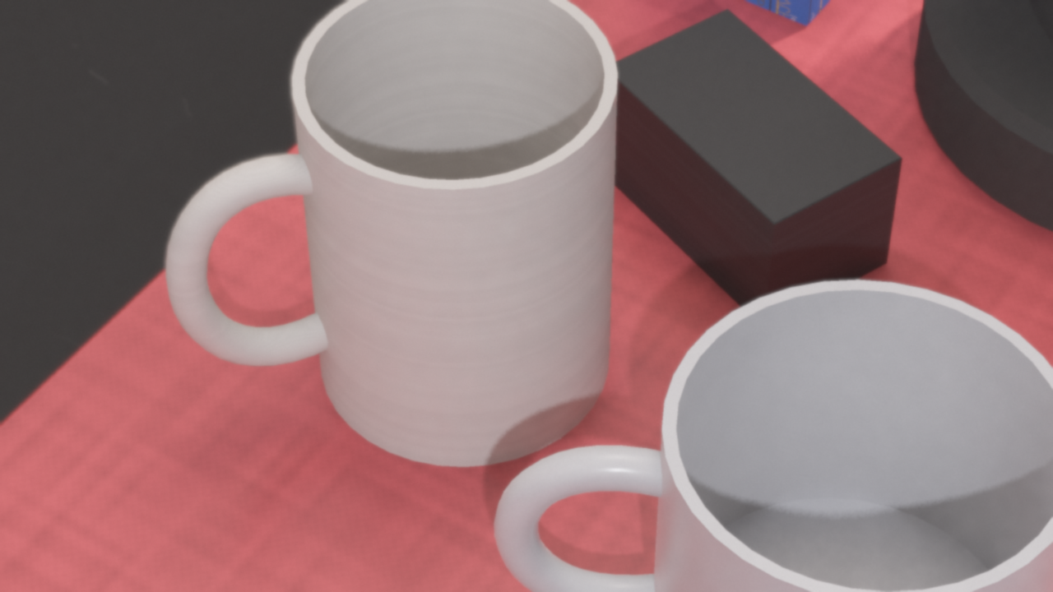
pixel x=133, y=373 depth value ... 63.8 cm
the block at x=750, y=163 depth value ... 63.3 cm
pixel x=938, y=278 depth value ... 66.0 cm
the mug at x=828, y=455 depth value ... 59.0 cm
